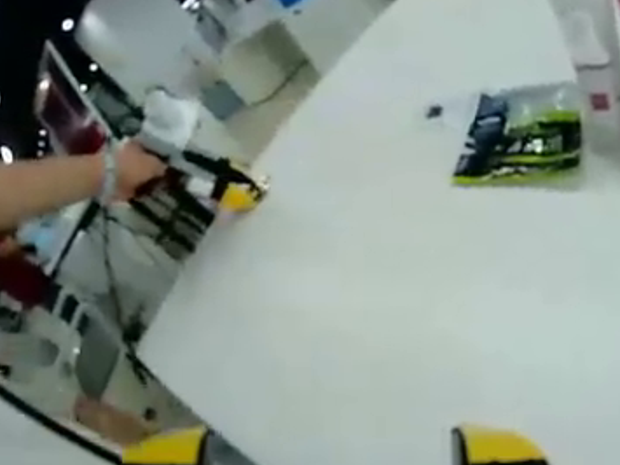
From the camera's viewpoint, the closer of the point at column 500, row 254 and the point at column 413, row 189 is the point at column 500, row 254.
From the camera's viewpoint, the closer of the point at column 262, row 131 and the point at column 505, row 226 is the point at column 505, row 226.
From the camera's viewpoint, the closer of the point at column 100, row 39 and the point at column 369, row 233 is the point at column 369, row 233.
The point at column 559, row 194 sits 23.0 cm from the camera.
